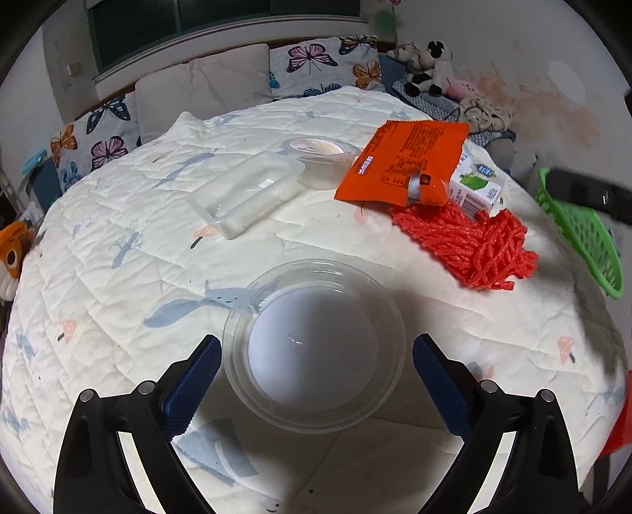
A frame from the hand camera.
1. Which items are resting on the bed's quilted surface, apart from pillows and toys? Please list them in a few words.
Clear plastic containers, orange packet, small white box, red cord.
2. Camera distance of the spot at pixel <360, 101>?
The camera is 365 mm from the spot at pixel <360, 101>.
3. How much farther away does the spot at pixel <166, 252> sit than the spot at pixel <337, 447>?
Roughly 76 mm farther from the camera.
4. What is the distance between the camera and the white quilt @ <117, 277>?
165 mm.
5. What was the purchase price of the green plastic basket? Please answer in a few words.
The photo cannot show that.
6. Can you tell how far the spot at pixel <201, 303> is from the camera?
I'd estimate 149 mm.
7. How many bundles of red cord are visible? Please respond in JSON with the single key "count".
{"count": 1}
